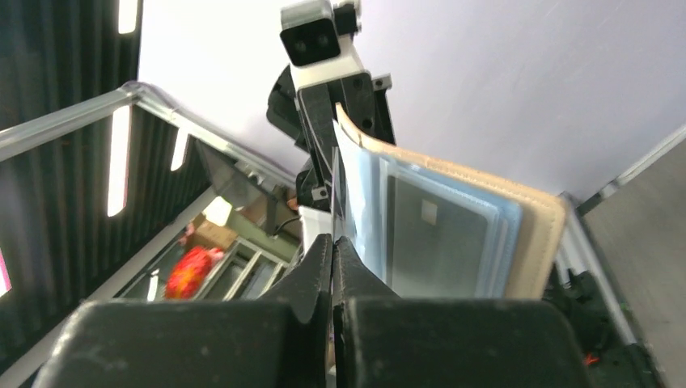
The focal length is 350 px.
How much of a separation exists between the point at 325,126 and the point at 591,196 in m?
0.608

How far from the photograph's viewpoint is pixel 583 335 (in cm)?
43.2

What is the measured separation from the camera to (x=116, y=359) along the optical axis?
0.101ft

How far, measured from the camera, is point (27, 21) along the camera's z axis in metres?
1.791

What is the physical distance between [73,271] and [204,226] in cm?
138.6

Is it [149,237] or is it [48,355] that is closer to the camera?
[48,355]

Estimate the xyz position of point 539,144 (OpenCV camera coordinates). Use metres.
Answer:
(0.375, -0.101, 0.651)

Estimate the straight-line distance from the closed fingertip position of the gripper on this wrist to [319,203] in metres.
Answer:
0.264

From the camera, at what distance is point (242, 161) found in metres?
0.823

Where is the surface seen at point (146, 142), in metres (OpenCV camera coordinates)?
(-1.801, -0.524, 3.265)

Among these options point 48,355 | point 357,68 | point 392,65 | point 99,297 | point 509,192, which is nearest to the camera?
point 509,192

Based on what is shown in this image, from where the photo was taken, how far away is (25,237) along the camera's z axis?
2515 millimetres

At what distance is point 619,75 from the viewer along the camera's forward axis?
1.825 ft

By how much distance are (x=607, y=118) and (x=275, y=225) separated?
676mm

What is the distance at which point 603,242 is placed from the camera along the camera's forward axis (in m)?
0.532

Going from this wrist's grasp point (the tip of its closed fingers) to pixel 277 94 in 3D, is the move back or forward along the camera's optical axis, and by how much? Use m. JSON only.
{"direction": "forward", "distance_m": 0.203}

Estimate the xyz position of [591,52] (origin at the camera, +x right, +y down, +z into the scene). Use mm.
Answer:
(402, -231, 550)

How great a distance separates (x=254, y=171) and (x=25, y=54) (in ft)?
6.321

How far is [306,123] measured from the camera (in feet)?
0.923

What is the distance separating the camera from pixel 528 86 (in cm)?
60.1

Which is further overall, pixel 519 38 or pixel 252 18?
pixel 252 18

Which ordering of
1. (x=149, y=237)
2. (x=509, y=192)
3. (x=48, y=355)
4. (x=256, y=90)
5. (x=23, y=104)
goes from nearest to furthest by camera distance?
1. (x=509, y=192)
2. (x=256, y=90)
3. (x=23, y=104)
4. (x=48, y=355)
5. (x=149, y=237)

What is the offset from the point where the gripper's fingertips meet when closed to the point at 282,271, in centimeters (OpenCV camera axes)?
(-69.4, 89.1, 421.9)

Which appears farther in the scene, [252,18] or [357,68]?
[252,18]

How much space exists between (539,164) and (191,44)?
0.732 m

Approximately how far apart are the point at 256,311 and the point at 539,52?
2.230 ft

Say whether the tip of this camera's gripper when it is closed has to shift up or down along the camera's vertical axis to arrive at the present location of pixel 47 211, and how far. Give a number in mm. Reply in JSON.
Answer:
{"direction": "down", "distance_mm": 79}
